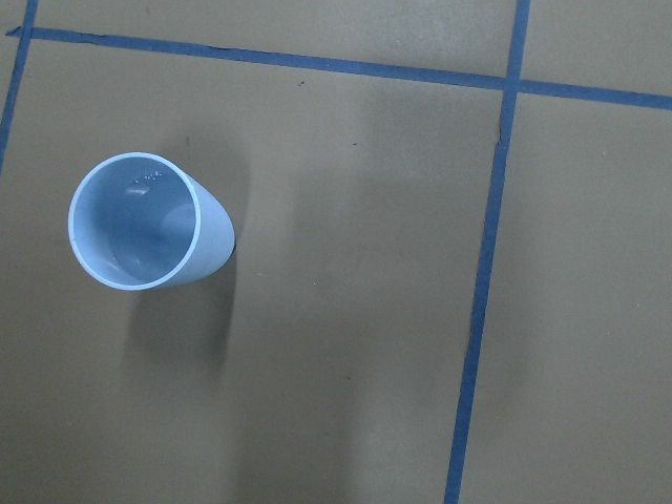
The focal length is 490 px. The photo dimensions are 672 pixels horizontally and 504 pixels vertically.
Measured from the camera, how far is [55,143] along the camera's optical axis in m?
0.40

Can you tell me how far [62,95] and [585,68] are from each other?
1.350ft

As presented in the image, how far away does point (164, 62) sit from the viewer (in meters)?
0.39

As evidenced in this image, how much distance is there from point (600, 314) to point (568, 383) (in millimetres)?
54

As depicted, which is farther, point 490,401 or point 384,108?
point 384,108

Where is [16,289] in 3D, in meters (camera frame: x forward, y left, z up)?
(0.389, 0.258, -0.031)

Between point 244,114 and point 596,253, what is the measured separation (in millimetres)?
284

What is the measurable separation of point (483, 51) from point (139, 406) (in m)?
0.38

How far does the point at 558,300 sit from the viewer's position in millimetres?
349

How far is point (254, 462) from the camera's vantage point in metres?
0.36

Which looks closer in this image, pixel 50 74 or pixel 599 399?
pixel 599 399

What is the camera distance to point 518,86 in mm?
363

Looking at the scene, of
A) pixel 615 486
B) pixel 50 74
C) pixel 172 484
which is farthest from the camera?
pixel 50 74

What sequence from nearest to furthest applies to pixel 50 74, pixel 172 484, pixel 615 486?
1. pixel 615 486
2. pixel 172 484
3. pixel 50 74

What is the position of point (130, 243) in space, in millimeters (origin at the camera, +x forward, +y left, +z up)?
(329, 140, 5)

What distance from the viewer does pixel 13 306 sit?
38.8cm

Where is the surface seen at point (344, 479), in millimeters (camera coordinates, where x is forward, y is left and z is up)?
(354, -6, -167)

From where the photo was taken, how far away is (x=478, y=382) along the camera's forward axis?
13.78 inches

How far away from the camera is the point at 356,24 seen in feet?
1.24

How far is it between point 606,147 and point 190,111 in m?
0.32

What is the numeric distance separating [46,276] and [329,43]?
0.29 meters

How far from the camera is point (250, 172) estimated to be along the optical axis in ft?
1.24
